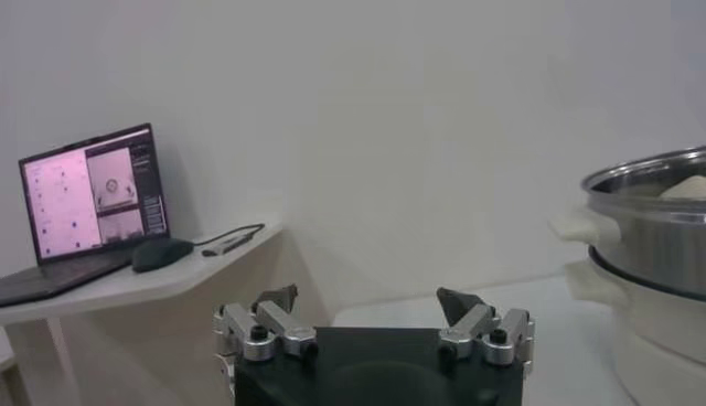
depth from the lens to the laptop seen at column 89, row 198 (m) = 0.78
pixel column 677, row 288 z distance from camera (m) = 0.27
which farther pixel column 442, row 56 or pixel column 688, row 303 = pixel column 442, row 56
